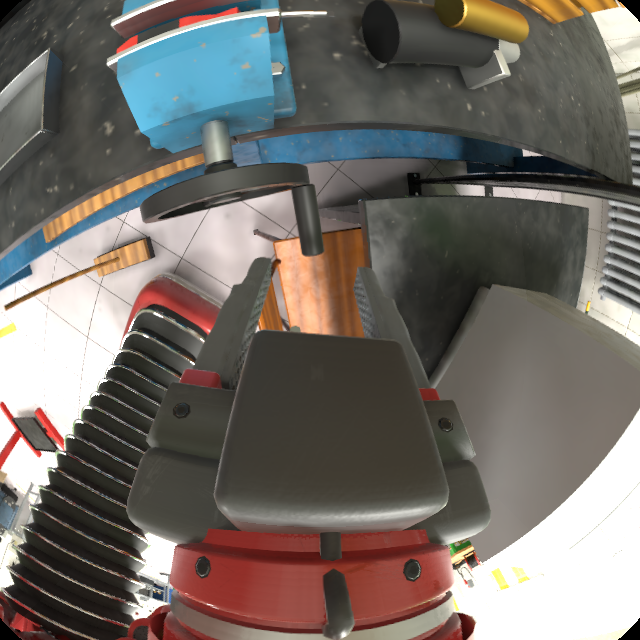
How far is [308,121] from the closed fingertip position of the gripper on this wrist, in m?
0.18

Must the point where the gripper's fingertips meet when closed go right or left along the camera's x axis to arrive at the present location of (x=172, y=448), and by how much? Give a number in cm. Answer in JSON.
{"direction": "left", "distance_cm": 2.8}

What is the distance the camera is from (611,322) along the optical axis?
1.00 m

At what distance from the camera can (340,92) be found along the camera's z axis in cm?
20.6

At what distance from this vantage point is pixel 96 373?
1.16 meters

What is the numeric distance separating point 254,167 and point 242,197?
0.400ft

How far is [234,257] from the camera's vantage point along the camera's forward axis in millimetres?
1081

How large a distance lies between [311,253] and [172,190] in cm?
12.0

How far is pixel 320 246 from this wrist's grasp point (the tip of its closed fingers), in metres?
0.06

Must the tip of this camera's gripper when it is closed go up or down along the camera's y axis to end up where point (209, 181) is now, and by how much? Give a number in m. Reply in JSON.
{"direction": "up", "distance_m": 0.048}

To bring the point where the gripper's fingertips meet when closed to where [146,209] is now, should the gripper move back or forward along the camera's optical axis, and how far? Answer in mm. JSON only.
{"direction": "back", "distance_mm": 28}

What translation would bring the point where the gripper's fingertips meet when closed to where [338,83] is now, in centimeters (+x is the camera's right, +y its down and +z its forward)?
(2.4, -22.3, 3.5)

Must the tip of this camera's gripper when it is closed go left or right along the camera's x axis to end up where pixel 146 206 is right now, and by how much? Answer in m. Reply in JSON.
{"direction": "left", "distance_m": 0.110}

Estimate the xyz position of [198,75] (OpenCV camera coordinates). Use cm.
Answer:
(-7.7, -15.6, 10.3)

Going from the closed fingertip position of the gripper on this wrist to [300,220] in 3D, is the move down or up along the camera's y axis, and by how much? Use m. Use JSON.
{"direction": "up", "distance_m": 0.051}

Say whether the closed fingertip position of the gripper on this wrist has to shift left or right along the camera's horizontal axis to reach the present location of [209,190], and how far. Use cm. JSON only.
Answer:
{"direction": "left", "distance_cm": 5.8}

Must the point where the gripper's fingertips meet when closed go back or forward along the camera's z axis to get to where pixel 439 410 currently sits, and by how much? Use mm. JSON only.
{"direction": "back", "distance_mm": 101}

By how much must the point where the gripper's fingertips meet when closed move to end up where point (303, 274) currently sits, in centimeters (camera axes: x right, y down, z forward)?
(-4.1, -9.5, 54.6)

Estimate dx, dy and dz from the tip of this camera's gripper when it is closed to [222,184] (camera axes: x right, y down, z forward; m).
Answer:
(-0.051, -0.047, -0.038)

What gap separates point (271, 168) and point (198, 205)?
127 millimetres
